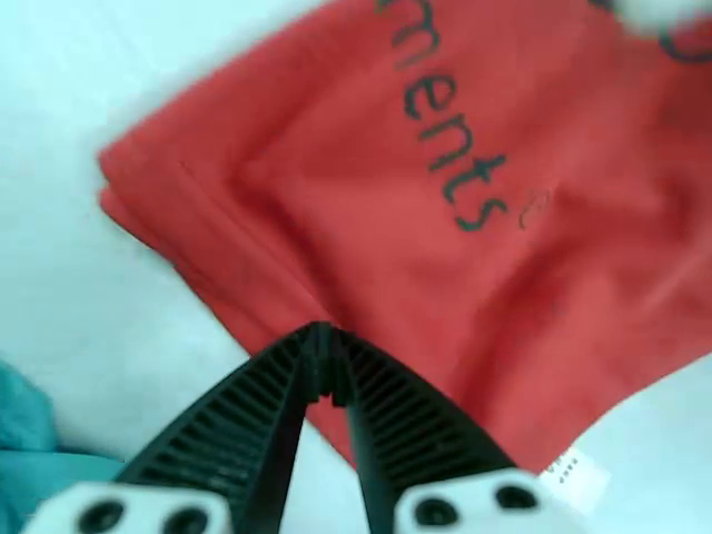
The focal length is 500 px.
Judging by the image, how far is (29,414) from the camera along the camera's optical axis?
169 millimetres

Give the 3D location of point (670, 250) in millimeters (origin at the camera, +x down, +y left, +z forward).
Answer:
(-5, -99, 159)

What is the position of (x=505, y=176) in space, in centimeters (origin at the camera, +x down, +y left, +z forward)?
(-2.7, -4.5, 15.1)

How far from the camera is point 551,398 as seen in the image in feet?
0.57

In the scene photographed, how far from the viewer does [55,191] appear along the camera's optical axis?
0.14 metres

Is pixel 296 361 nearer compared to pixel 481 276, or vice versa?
pixel 296 361

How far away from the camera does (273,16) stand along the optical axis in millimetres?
125

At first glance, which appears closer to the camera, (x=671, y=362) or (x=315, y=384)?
(x=315, y=384)

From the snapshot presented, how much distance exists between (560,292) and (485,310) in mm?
24

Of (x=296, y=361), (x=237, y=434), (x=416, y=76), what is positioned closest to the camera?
(x=237, y=434)

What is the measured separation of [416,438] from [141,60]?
11.3 centimetres

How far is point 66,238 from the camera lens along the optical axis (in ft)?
0.48

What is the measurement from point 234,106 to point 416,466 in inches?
3.95

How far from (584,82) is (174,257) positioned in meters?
0.13

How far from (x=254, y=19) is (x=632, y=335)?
15.4 cm

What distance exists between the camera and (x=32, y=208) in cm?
14.3

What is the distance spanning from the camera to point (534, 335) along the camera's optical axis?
16.7 centimetres

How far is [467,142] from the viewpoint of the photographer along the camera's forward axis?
14.6 cm

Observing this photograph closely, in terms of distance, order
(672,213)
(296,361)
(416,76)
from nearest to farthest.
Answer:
(296,361)
(416,76)
(672,213)

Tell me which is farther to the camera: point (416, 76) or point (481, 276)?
point (481, 276)

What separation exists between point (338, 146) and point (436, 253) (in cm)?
4.5

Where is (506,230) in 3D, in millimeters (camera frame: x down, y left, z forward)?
(-11, -48, 158)

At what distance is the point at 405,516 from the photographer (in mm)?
72
